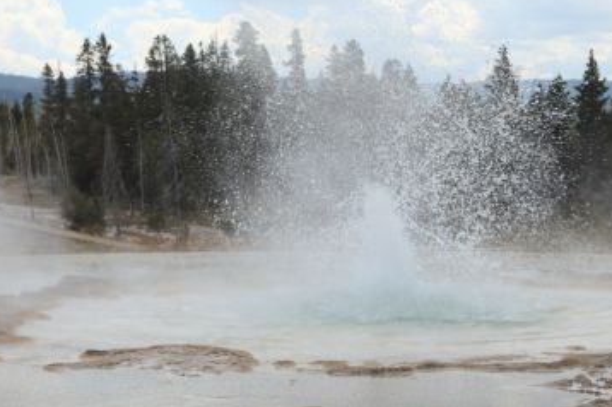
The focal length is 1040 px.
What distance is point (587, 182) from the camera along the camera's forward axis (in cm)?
5532

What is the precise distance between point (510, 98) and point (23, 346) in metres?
34.1

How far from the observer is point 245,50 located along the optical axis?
205ft

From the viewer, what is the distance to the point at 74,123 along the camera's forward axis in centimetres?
6684

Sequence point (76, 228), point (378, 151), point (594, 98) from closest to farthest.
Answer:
point (378, 151) < point (76, 228) < point (594, 98)

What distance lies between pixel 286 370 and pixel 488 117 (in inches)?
1110

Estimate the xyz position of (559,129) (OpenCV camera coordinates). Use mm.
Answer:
(13763, -4035, 56377)

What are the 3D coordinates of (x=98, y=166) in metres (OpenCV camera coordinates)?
(-12.40, -2.18, 63.00)

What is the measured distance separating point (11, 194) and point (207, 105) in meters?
14.6

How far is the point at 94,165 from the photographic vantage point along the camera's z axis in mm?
63481

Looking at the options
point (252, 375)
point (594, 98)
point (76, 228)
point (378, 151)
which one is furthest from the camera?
point (594, 98)

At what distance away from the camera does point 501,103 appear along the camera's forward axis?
47.6m

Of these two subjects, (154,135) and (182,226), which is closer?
(182,226)

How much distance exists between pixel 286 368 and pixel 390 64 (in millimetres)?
16065

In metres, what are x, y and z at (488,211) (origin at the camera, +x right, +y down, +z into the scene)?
(8.62, 0.36, 49.19)

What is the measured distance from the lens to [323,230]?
151ft

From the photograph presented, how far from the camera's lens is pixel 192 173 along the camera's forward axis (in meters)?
56.3

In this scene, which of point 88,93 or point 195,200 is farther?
point 88,93

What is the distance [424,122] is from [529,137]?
23.6m

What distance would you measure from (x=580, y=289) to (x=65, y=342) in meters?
13.7

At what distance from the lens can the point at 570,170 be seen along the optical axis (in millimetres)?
54721

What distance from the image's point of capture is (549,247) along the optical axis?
43790mm

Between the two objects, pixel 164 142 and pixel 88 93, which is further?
pixel 88 93
